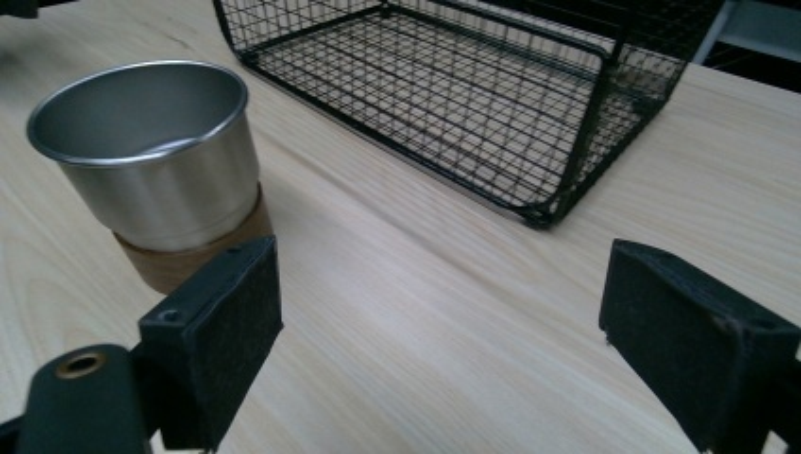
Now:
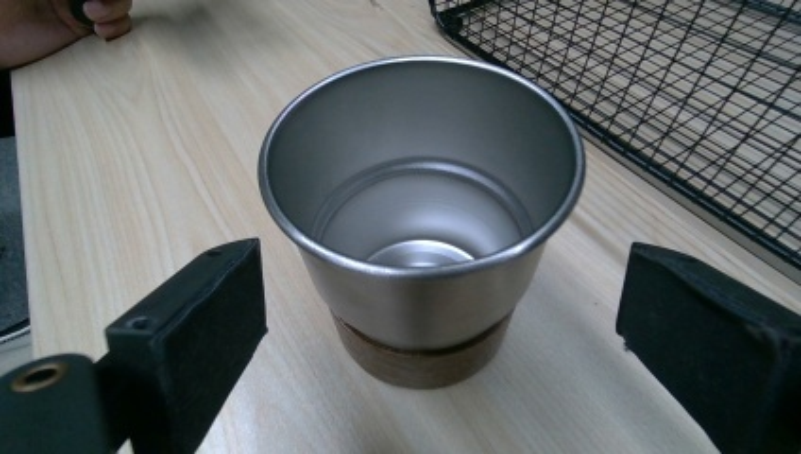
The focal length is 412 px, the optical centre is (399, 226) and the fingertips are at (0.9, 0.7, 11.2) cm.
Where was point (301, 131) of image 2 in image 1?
[71, 112]
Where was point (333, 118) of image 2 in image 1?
[101, 105]
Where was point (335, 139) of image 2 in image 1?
[108, 121]
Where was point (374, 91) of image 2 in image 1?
[135, 86]
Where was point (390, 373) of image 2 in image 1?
[169, 282]
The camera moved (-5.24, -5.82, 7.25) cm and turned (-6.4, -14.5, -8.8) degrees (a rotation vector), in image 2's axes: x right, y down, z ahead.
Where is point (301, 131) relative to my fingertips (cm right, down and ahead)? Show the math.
In image 1: (71, 112)
Lens distortion: small
Corrected for the turn = (71, 112) rotated by (6.4, 14.5, 8.8) degrees = (227, 44)
Shift in y = 44 - 131 = -87 px
Pixels from centre = 44 - 226 = -182 px
Depth = (focal length * move down - pixels from centre * move ahead) / shift = (412 * (-5.82) - (-182) * 7.25) / (-87) = (-2397.84 - (-1319.5)) / (-87) = -1078.34 / (-87) = 12.4 cm
Right of the camera = (x - centre x) * depth / focal length = (301 - 399) * 12.4 / 412 = -2.9 cm
Down from the camera = (y - centre y) * depth / focal length = (131 - 226) * 12.4 / 412 = -2.9 cm
Offset = (right, down, depth) - fingertips = (-2.9, -2.9, 12.4) - (0.9, 0.7, 11.2) = (-3.8, -3.6, 1.2) cm
Would closing now pinch that exact spot? no
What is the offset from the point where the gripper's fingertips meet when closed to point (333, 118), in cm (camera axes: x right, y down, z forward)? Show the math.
In image 1: (101, 105)
Lens distortion: small
Corrected for the turn = (101, 105) rotated by (6.4, 14.5, 8.8) degrees = (251, 39)
Shift in x = 251 - 333 = -82 px
Pixels from centre = 251 - 399 = -148 px
Depth = (focal length * move right - pixels from centre * move ahead) / shift = (412 * (-5.24) - (-148) * 7.25) / (-82) = (-2158.88 - (-1073)) / (-82) = -1085.88 / (-82) = 13.2 cm
Right of the camera = (x - centre x) * depth / focal length = (333 - 399) * 13.2 / 412 = -2.1 cm
Down from the camera = (y - centre y) * depth / focal length = (118 - 226) * 13.2 / 412 = -3.5 cm
Offset = (right, down, depth) - fingertips = (-2.1, -3.5, 13.2) - (0.9, 0.7, 11.2) = (-3.0, -4.2, 2.0) cm
Would closing now pinch that exact spot? no
